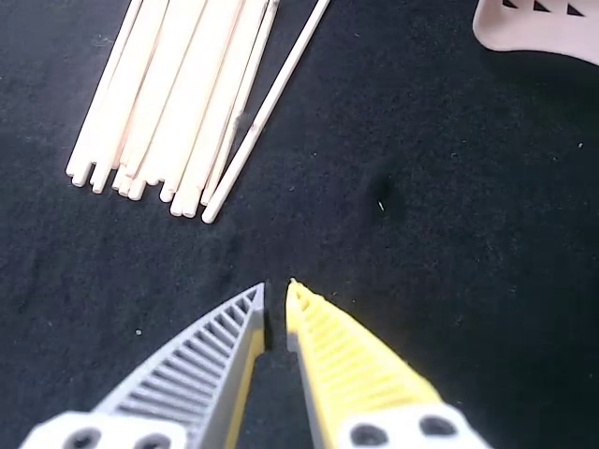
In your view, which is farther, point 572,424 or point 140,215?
point 140,215

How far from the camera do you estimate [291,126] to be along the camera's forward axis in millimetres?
203

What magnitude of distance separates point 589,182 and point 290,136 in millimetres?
127

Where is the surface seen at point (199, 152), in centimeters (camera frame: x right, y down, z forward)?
(-4.3, -3.2, 20.3)

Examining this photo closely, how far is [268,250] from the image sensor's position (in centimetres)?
18.1

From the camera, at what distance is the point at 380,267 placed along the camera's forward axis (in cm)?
17.1

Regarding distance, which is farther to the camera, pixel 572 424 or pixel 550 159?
pixel 550 159

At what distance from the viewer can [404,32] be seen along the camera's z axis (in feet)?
0.706

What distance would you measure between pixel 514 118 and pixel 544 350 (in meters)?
0.099

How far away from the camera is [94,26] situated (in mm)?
249

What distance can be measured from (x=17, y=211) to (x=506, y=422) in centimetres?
22.6

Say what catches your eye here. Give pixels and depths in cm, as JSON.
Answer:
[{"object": "basket", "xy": [543, 33], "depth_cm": 20.1}, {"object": "chopsticks", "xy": [179, 103], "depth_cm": 21.6}]

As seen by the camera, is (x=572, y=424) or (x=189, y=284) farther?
(x=189, y=284)

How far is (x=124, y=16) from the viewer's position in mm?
249

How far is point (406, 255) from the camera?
0.563 feet

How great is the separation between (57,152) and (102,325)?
0.095 meters

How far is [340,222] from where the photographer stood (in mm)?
181

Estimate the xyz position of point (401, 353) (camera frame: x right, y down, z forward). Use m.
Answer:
(0.041, 0.050, 0.158)
